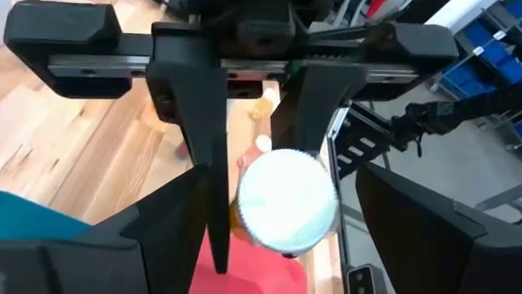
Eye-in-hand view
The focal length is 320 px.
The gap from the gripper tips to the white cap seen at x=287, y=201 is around 2.9 centimeters.
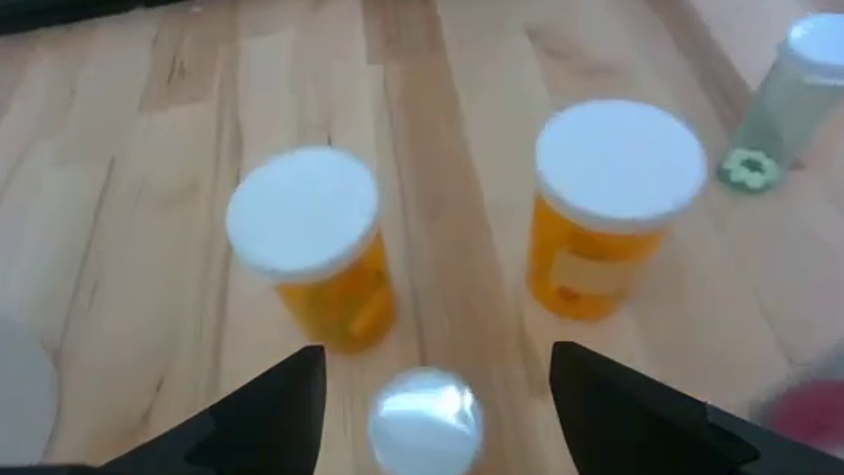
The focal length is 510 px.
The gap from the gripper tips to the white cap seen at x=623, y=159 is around 8.0 centimeters.
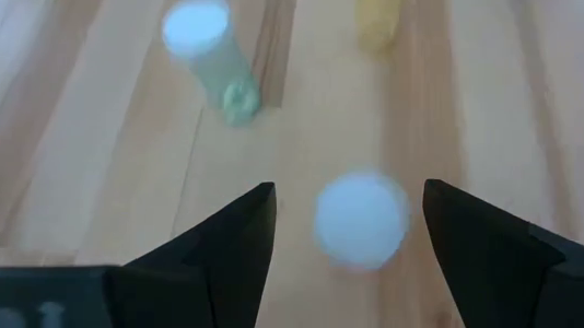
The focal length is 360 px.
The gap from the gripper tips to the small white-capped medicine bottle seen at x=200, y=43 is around 7.9 centimeters.
